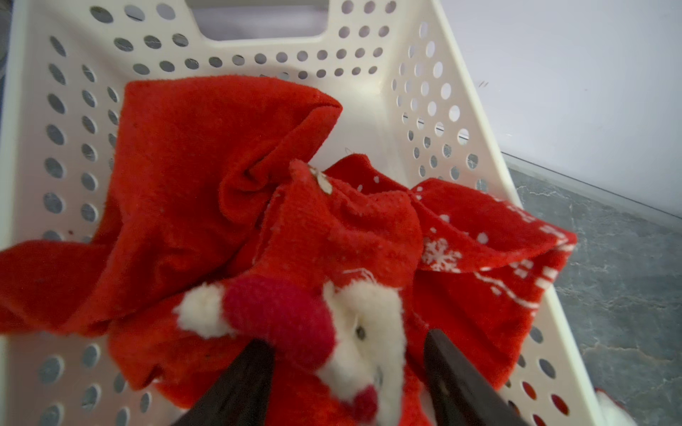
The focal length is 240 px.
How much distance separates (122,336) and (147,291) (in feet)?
0.05

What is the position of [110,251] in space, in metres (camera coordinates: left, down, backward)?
(0.093, 0.015, -0.096)

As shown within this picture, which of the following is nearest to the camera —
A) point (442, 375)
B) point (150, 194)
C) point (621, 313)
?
point (442, 375)

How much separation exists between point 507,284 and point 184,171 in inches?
5.89

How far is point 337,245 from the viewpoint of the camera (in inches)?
3.02

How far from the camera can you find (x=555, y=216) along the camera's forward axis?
0.738 ft

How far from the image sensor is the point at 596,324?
205 mm

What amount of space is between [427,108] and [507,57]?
0.07 meters

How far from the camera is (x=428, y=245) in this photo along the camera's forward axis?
11.3 centimetres

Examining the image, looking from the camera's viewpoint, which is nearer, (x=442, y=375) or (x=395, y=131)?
(x=442, y=375)

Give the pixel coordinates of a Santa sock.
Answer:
(363, 332)

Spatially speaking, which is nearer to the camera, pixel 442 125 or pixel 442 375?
pixel 442 375

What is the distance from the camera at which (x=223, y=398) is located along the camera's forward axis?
0.211ft

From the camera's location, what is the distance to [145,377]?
0.09 metres

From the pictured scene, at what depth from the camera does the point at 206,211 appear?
114 millimetres

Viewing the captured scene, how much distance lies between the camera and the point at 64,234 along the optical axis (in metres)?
0.10

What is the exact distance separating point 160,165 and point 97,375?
0.09m

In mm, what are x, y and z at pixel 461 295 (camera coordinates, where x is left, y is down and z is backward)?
(-55, 37, -111)
